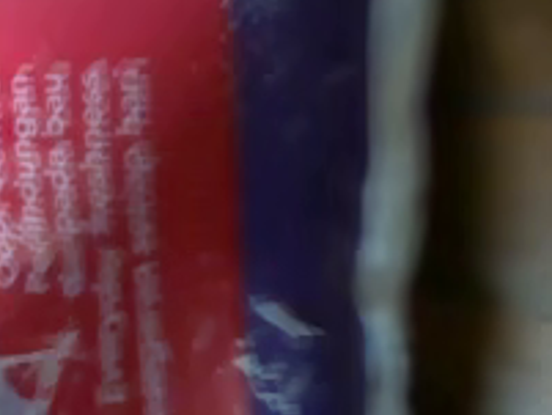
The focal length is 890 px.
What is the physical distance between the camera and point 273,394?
0.303ft

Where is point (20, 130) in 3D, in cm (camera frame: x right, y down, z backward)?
(-2.6, -0.8, -9.0)

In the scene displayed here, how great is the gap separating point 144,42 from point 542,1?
0.061m

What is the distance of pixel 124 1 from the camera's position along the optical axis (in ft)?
0.283

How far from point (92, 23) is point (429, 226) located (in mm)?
65

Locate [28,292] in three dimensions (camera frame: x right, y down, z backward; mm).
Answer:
(-26, 9, -93)

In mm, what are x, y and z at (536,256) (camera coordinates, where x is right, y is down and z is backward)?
(36, 7, -129)

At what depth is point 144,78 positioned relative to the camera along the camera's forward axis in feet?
0.282

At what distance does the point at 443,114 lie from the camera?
5.08 inches

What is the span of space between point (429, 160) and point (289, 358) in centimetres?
4.9

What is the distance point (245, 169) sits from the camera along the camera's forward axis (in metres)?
0.089

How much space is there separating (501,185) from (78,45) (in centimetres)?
6.6

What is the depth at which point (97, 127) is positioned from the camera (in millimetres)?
88

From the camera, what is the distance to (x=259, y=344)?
9.2 centimetres

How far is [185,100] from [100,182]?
0.47 inches

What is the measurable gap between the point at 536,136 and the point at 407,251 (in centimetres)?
2.4

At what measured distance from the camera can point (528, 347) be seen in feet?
0.432

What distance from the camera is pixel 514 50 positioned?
124mm
